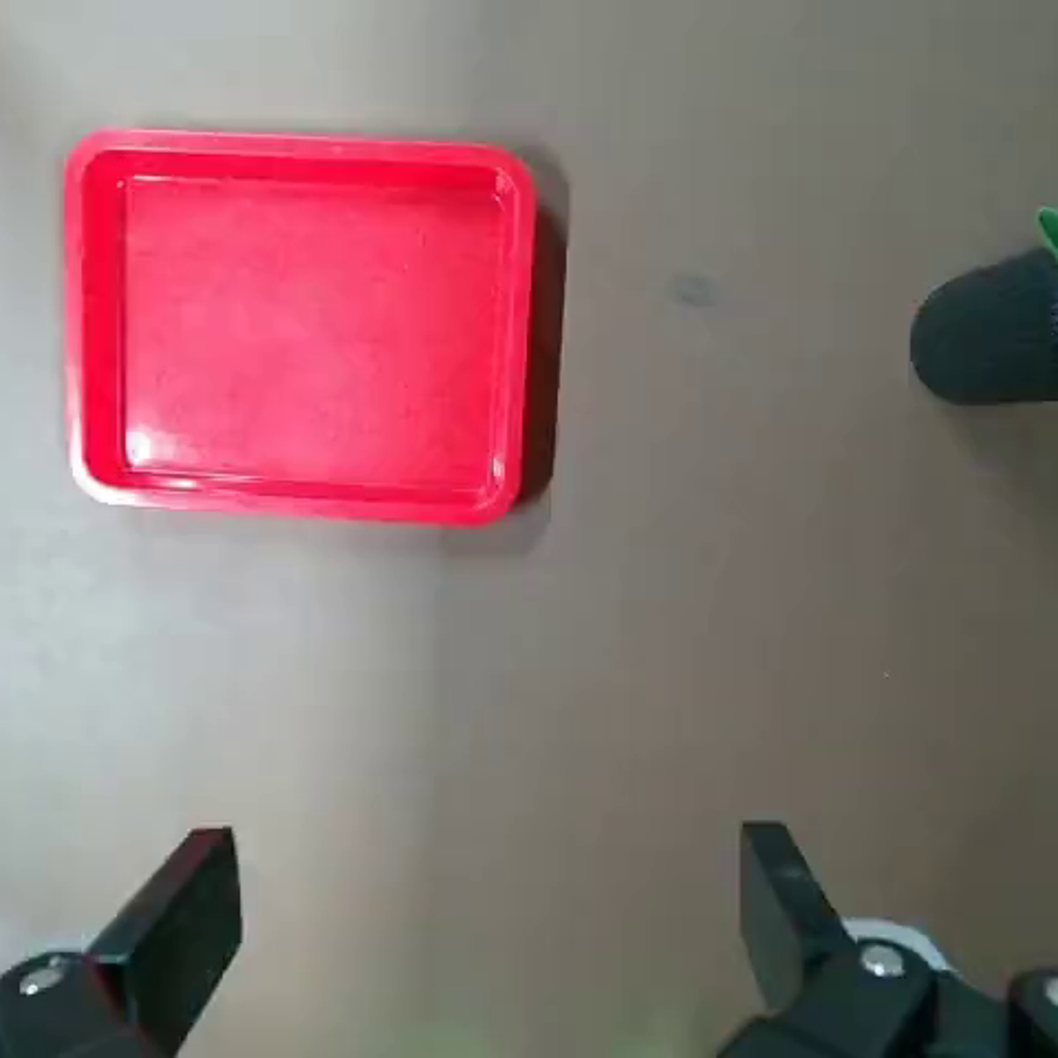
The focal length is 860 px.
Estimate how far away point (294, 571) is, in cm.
65.6
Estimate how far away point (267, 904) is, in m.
0.69
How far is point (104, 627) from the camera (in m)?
0.67
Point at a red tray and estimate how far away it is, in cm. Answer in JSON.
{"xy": [298, 327], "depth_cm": 63.1}
